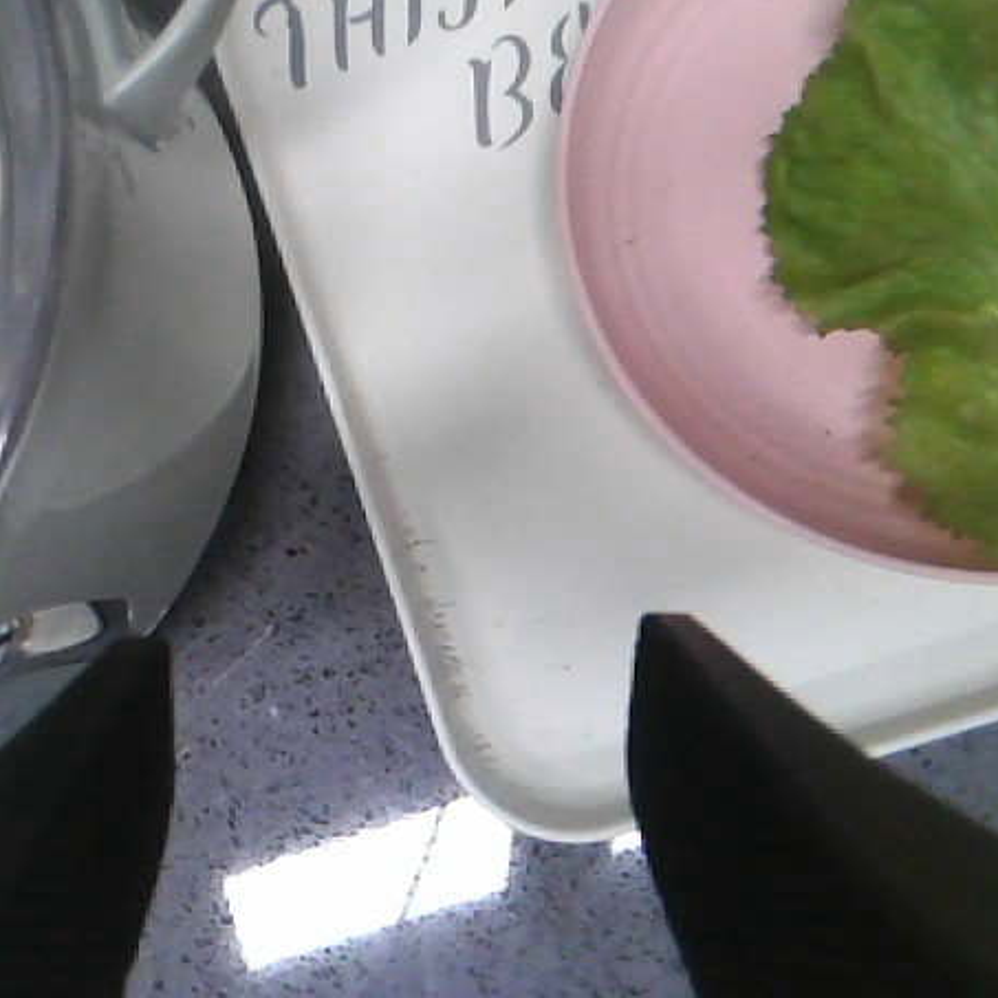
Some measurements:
Prompt: If this photo were rotated 90 degrees clockwise, would the small round pink plate at (x=712, y=29) end up nearer the bottom or top?
Response: bottom

Prompt: Stitching this image onto the right end of a panorama, would the small round pink plate at (x=712, y=29) sit nearer the stitch line than the far edge?
Response: no

